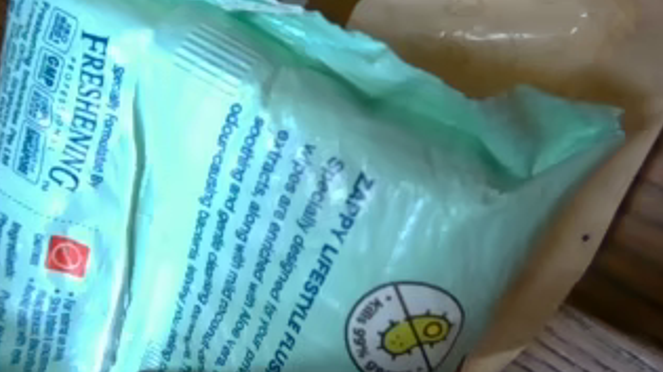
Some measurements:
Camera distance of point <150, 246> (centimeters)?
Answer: 9.2 centimeters.
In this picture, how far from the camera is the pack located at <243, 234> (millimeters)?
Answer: 83 millimeters.
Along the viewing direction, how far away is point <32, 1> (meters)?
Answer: 0.096 meters.
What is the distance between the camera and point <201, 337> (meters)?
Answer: 0.089 meters.
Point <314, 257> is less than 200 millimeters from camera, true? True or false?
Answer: True.
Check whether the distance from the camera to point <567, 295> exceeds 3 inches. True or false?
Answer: True.
